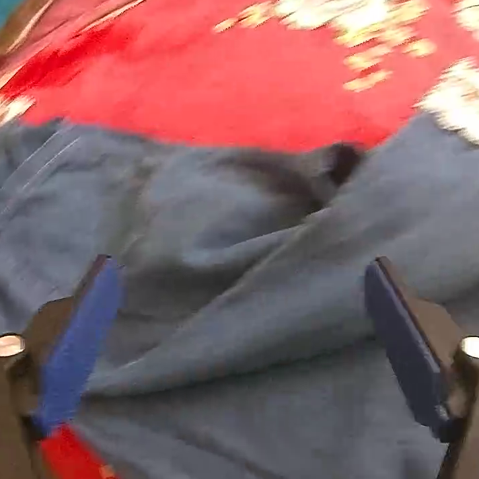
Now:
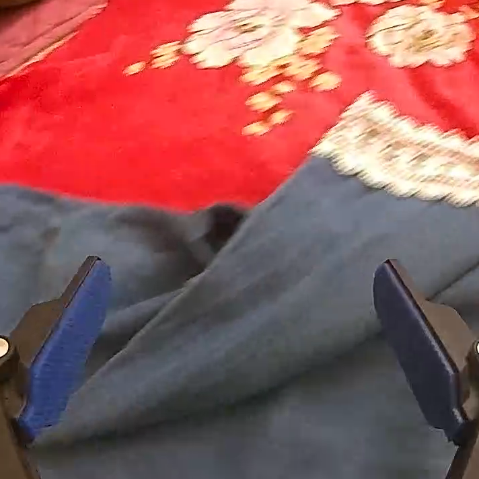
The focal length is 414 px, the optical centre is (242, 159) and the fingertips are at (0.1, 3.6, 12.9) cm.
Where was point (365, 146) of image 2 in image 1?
[466, 107]
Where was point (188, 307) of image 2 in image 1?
[307, 244]
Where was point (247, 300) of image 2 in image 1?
[369, 238]
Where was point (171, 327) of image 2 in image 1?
[290, 263]
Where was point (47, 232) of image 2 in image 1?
[141, 171]
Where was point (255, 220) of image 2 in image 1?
[371, 163]
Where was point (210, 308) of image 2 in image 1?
[331, 245]
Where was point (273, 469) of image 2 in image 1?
[392, 414]
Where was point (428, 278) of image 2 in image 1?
out of view
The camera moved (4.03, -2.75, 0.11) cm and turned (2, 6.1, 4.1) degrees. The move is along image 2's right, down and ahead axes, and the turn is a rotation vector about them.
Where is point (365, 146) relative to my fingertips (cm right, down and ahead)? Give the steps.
In image 1: (466, 107)
Lens distortion: too large to triangulate
Depth: about 26.3 cm
Right of the camera: about 8.1 cm
Down from the camera: about -0.8 cm
From the fingertips = (right, down, depth) - fingertips = (8.1, -0.8, 26.3) - (0.1, 3.6, 12.9) = (8.0, -4.4, 13.4) cm
Between the fingers? no
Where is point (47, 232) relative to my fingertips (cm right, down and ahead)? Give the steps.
In image 1: (141, 171)
Lens distortion: too large to triangulate
Depth: about 26.4 cm
Right of the camera: about -13.6 cm
Down from the camera: about 5.1 cm
From the fingertips = (right, down, depth) - fingertips = (-13.6, 5.1, 26.4) - (0.1, 3.6, 12.9) = (-13.7, 1.5, 13.5) cm
Between the fingers? no
